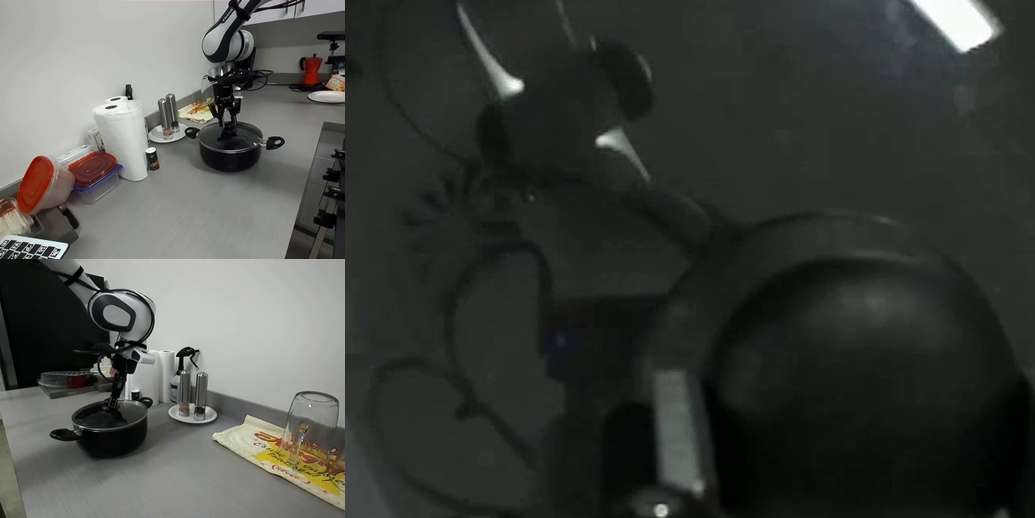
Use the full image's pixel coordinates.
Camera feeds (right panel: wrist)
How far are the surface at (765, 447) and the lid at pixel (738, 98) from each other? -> The distance is about 7.8 centimetres.
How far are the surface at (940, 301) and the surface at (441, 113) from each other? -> The distance is about 9.8 centimetres.
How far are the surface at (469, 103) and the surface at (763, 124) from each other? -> The distance is about 5.4 centimetres.
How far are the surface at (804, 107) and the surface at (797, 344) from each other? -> The distance is about 6.7 centimetres.
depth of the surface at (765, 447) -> About 15.7 centimetres from the camera.
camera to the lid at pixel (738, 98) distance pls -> 21.2 centimetres, roughly.
